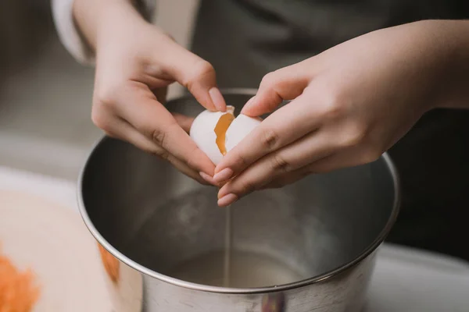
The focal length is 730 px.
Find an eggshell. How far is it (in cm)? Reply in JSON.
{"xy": [208, 132], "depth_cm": 57.1}
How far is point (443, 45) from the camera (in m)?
0.554
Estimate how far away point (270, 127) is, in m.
0.524
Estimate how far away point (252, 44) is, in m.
0.791
